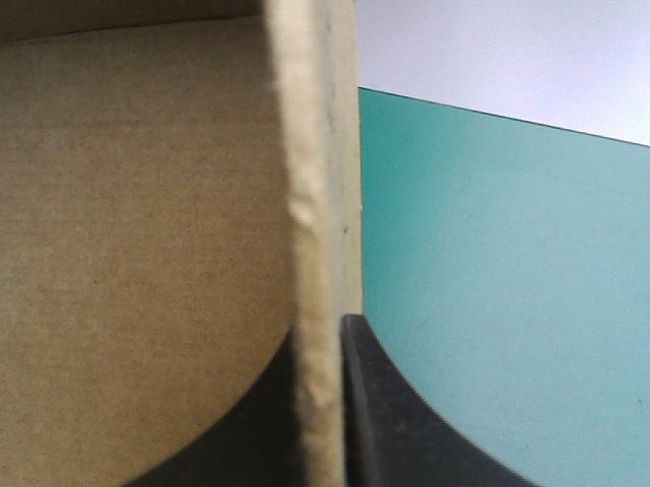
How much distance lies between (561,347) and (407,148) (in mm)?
219

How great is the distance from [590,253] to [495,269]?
0.238 feet

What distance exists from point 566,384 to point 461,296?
9.2cm

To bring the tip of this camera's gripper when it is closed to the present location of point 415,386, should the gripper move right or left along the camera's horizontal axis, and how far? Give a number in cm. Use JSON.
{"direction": "right", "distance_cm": 6.7}

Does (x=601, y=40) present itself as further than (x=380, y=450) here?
Yes

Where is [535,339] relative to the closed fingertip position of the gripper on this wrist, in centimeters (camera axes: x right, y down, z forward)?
(15.4, 5.6, 24.8)

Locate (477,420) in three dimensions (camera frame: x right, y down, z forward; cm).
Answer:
(10.7, 13.9, 35.1)

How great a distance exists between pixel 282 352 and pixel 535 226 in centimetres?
36.7

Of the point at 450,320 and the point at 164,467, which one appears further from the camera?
the point at 450,320

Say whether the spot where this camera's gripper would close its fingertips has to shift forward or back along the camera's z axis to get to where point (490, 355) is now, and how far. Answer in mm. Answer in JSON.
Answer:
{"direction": "forward", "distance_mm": 249}

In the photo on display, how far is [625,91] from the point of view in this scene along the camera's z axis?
0.46 m

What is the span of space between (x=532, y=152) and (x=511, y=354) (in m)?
0.19

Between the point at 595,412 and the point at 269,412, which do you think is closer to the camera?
the point at 269,412

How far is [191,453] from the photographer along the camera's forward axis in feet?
0.22

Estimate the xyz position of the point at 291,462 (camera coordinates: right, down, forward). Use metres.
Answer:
(-0.004, 0.031, 0.064)

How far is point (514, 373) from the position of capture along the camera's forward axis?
362mm

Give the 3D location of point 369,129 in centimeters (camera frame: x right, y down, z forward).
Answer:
(4.6, -9.1, 50.4)

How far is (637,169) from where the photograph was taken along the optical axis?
1.389 ft

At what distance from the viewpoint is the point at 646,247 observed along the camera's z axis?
38.9 centimetres

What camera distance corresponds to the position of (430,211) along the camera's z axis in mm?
443

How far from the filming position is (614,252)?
39.2 cm

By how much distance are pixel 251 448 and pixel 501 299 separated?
35.7 cm

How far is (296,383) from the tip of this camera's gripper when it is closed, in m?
0.04

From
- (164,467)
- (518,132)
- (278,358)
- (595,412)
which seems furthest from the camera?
(518,132)

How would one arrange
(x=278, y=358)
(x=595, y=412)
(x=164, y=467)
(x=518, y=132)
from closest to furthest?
(x=164, y=467)
(x=278, y=358)
(x=595, y=412)
(x=518, y=132)

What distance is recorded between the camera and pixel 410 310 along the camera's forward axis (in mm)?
401

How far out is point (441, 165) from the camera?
0.47m
